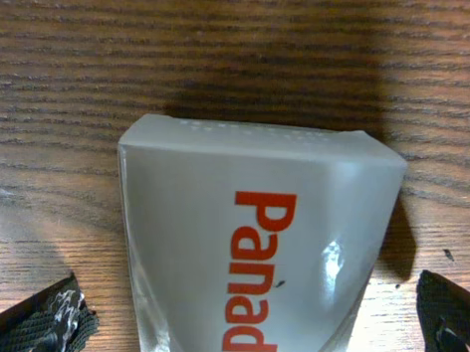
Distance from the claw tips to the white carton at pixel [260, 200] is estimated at 0.048 m.
